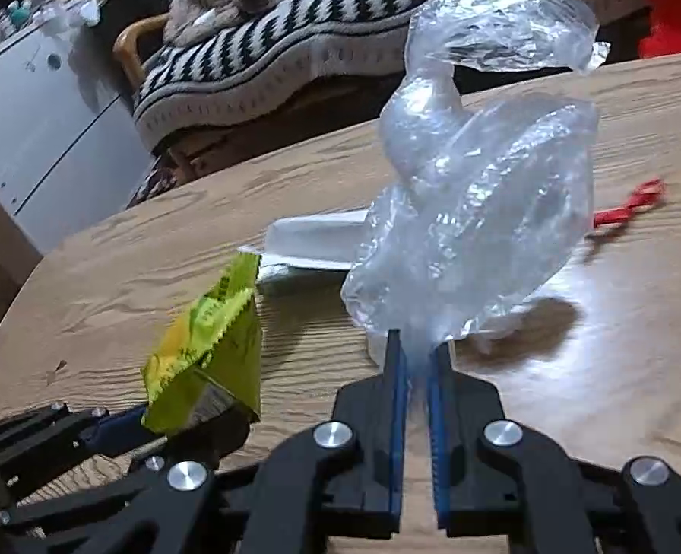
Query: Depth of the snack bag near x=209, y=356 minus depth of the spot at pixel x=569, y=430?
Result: Around -1.8 inches
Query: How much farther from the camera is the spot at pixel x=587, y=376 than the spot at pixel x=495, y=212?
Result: Around 4.1 inches
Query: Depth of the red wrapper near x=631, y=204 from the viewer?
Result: Around 10.7 inches
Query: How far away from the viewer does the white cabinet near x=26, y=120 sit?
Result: Around 49.5 inches
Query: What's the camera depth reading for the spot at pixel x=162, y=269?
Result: Around 19.1 inches
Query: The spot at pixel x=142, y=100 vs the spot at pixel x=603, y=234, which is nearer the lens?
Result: The spot at pixel x=603, y=234
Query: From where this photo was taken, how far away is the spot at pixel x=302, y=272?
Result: Around 14.1 inches
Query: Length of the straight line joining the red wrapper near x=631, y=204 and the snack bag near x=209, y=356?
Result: Around 11.0 inches
